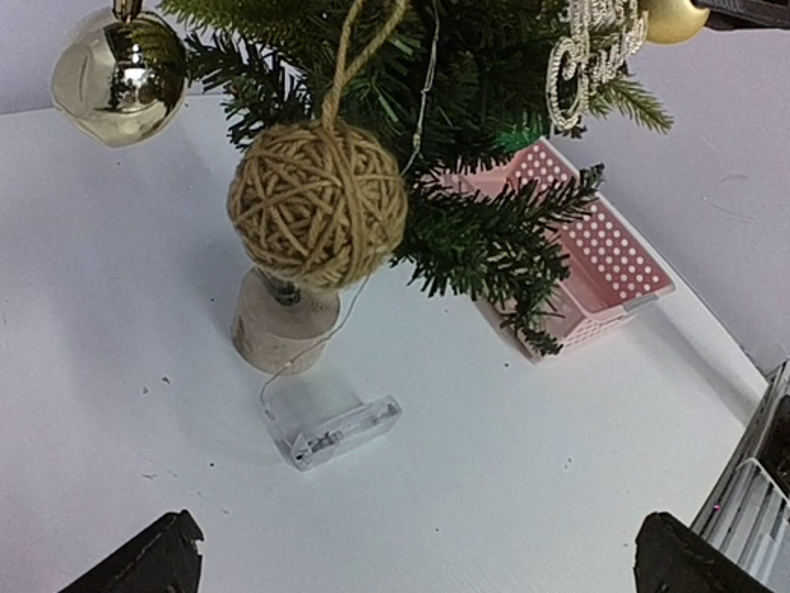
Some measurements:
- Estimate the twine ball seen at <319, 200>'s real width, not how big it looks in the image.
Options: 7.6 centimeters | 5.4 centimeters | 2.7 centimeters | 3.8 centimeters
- 5.4 centimeters
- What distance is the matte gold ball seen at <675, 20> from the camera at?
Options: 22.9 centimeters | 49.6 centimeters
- 22.9 centimeters
